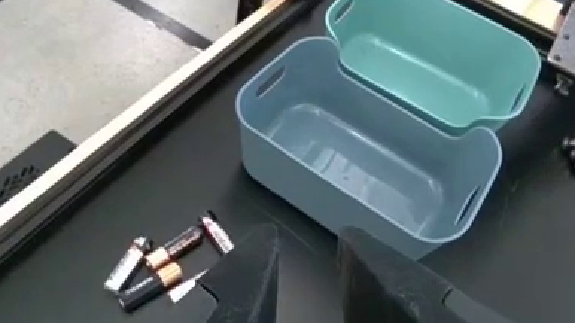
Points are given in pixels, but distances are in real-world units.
The distance of the point at (574, 122) from the point at (301, 197) is about 37.3 cm.
From where the picture was taken, the point at (301, 197) is about 40.1 cm away.
The point at (574, 122) sits 57.5 cm from the camera.
The point at (429, 60) appears at a camera distance of 57.2 cm.
The camera's distance to the point at (425, 165) comes out to 47.3 cm.
In camera coordinates, the point at (323, 311) has a depth of 38.2 cm.
From the lens, the point at (182, 302) is about 6.9 cm away.
From where the picture was taken, the point at (399, 173) is about 47.5 cm away.
